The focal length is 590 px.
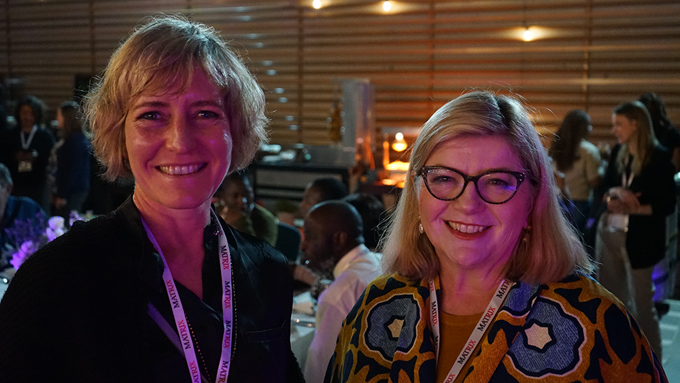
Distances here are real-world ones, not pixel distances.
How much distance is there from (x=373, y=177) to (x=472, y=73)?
2431 mm

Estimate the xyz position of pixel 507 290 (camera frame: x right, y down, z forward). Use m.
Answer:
(0.41, 0.24, 1.45)

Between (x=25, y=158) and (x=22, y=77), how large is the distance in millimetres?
6614

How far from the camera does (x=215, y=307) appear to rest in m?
1.35

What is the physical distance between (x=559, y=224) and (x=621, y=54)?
7.21 m

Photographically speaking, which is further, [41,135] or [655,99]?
[41,135]

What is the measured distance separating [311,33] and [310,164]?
8.29ft

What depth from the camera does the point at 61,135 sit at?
6434 mm

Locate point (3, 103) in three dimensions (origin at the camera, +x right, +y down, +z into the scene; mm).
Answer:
(-6114, -1595, 10680)

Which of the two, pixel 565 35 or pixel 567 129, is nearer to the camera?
pixel 567 129

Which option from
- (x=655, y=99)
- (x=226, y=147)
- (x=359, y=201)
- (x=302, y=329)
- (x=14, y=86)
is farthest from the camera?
(x=14, y=86)

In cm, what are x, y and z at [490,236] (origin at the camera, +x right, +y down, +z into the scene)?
(36, 11, 142)

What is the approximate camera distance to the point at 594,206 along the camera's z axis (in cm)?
562

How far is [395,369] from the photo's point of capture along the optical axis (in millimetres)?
1429

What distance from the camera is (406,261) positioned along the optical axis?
5.29 ft

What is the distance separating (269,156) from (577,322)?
7.93 meters

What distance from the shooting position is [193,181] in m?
1.29

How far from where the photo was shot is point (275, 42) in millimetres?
9922

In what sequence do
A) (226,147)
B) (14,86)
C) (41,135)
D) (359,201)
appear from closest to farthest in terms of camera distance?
(226,147), (359,201), (41,135), (14,86)

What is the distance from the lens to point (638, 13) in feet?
24.7

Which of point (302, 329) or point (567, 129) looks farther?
point (567, 129)

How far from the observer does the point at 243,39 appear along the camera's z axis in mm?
10078

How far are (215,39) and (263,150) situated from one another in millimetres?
7706
